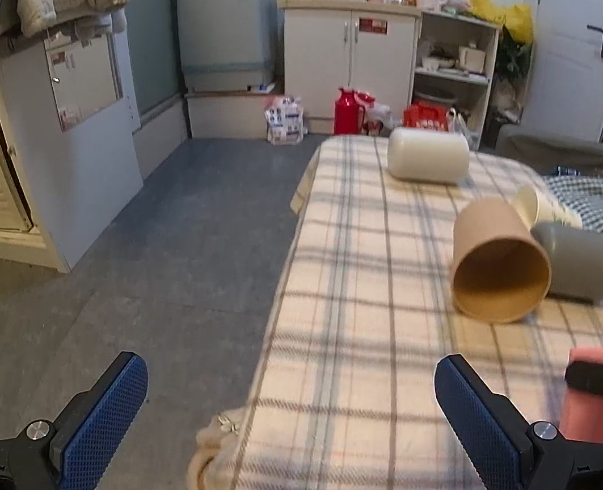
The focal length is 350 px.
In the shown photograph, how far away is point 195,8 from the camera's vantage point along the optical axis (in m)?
1.48

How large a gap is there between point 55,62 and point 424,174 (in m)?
1.12

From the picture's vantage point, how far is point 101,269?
1053 mm

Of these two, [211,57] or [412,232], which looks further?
[211,57]

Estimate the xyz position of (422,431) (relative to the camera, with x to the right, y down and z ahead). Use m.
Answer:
(0.081, 0.121, 0.196)

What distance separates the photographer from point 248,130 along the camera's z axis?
191.6 cm

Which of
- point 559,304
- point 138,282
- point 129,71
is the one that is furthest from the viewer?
point 129,71

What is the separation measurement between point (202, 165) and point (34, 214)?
90.8 cm

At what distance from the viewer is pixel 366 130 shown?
5.461 ft

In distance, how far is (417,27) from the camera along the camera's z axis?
1510 millimetres

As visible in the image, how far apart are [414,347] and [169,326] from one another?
785mm

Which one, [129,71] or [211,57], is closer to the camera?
[129,71]

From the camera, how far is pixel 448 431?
194 millimetres

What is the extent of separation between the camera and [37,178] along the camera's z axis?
83.6cm

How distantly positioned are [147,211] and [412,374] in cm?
133.4

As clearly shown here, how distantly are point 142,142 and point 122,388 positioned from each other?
1.65 metres

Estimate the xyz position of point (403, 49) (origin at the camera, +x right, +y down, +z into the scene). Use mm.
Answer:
(550, -1047, 1598)

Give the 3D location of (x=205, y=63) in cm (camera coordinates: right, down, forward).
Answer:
(-52.3, -100.6, 169.3)

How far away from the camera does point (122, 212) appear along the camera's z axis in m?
1.33

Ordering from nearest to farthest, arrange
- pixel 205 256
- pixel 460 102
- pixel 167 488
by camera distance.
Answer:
pixel 167 488
pixel 205 256
pixel 460 102

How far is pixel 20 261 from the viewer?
106.4cm

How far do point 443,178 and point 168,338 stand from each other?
2.494 feet

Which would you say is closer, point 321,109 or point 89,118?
point 89,118
